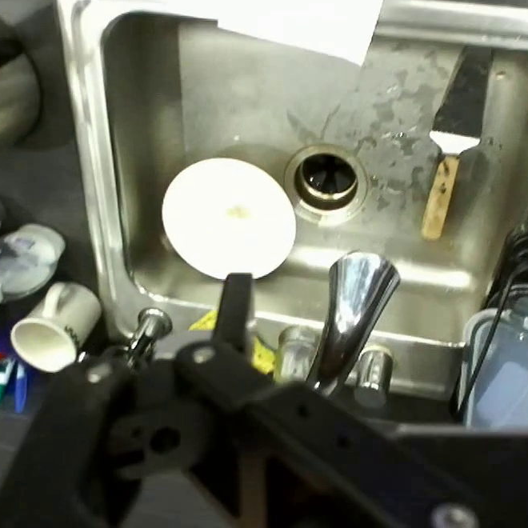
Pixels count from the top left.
1. In a mirrored, selfie-style preview of this shot, which way from the handle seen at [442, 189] is the white mug: left or right?
right
2. If a detector's box for the handle landed squarely on the white mug, is the box displaced to the right or left of where it belongs?
left
3. After a pan to centre the soap bottle seen at [15, 262] that goes twice as far as needed, on which side of centre does the soap bottle seen at [15, 262] end up, left or right?
right
4. Of two statements, 'the soap bottle seen at [15, 262] is left of the centre' and 'the soap bottle seen at [15, 262] is right of the centre', which is false, the second or the first?
the second
